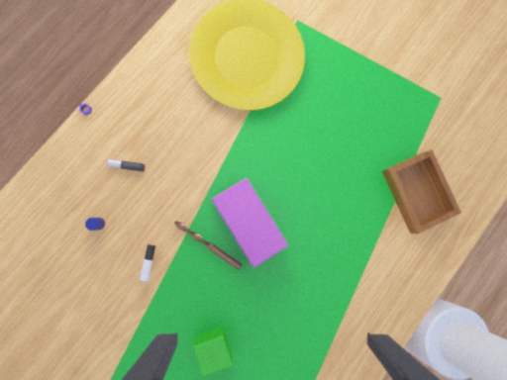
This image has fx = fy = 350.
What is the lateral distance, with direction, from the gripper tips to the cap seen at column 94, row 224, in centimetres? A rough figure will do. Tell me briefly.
Best guess: 19 cm left.
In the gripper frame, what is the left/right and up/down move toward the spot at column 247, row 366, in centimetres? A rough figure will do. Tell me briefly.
About 1 cm left and 18 cm down.
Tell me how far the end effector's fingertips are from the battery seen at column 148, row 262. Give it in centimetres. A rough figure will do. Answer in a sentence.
I'd put it at 34 cm.
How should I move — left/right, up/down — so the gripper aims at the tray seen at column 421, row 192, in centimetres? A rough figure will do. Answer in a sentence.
That's 23 cm right and 4 cm up.
